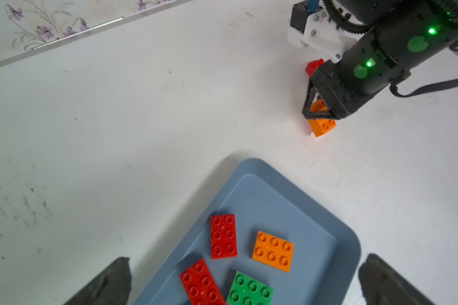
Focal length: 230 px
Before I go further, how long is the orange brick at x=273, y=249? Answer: 48 mm.
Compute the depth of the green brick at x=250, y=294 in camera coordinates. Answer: 269 mm.
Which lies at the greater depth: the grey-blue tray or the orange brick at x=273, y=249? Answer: The grey-blue tray.
